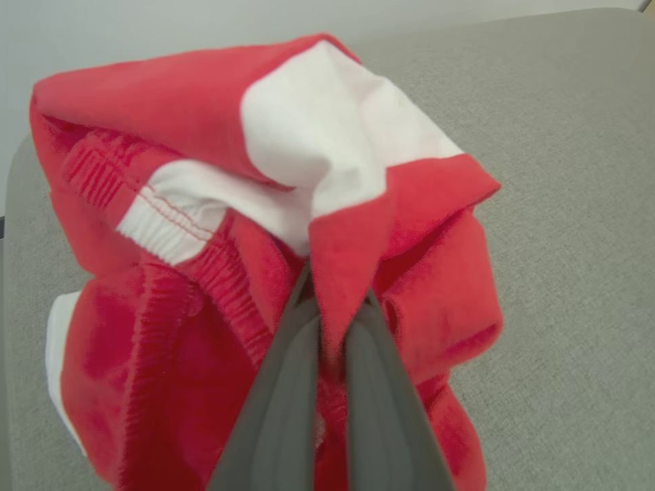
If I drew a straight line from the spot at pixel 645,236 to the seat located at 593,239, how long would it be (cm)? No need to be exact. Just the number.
5
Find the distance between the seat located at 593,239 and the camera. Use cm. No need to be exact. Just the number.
24
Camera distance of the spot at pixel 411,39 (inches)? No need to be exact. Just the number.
14
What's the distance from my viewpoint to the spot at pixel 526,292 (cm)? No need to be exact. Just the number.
21
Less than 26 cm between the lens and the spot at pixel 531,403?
yes
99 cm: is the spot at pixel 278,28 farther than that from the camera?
no
